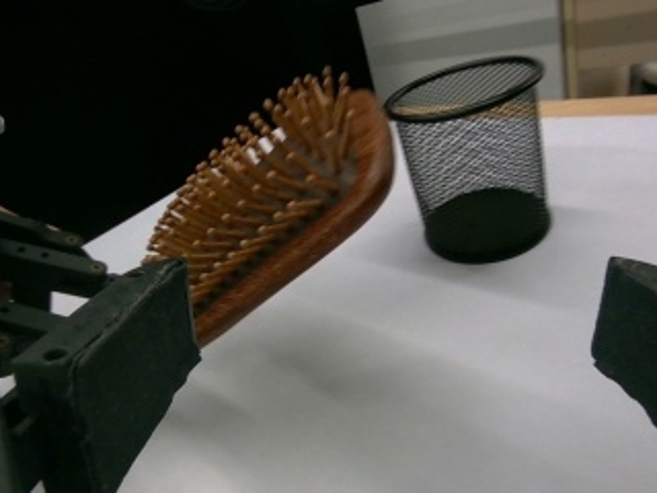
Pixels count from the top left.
What depth does the camera see the spot at (364, 399) at (centimeters)?
About 22 cm
Estimate the camera's range to the spot at (653, 54). (Unit: centimeters)
About 116 cm
Quick one: depth of the spot at (467, 444) (centimeters)?
About 18 cm
